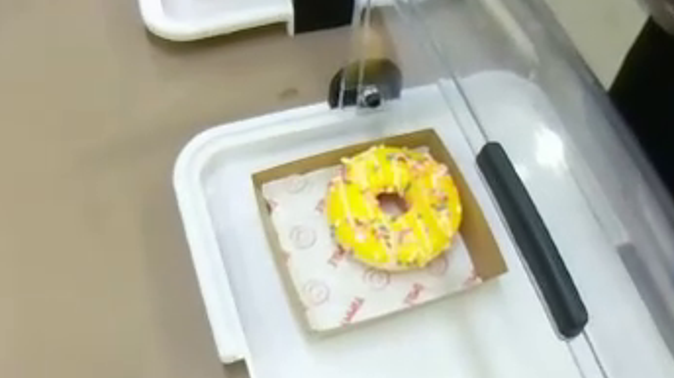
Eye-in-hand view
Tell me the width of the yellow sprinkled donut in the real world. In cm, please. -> Maybe 9.2 cm.
